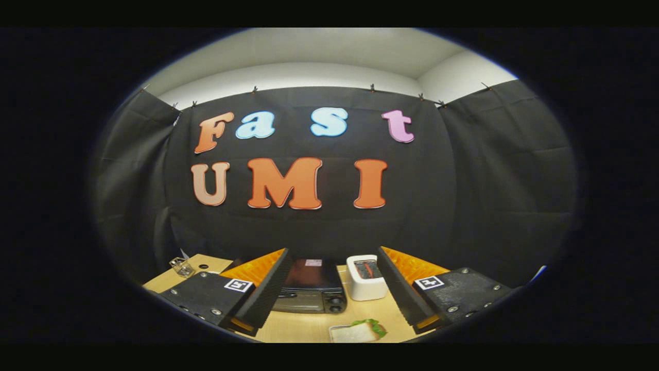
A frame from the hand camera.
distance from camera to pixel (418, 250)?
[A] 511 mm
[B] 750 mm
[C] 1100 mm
[B] 750 mm
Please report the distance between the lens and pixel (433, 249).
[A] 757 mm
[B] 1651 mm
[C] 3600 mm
[A] 757 mm
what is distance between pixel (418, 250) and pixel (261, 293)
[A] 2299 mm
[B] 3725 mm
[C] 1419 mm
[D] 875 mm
[D] 875 mm
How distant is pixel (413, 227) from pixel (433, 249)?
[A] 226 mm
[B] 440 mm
[A] 226 mm
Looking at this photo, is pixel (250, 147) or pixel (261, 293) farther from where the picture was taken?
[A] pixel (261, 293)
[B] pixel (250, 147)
[B] pixel (250, 147)
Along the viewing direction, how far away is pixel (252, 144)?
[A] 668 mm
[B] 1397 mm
[A] 668 mm
